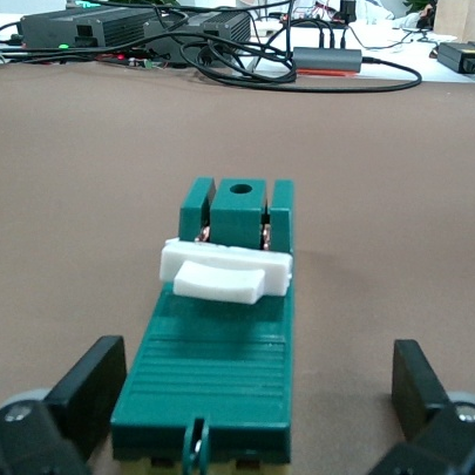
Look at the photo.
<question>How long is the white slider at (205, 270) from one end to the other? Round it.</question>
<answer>4 cm.</answer>
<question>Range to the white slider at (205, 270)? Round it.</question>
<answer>13 cm.</answer>
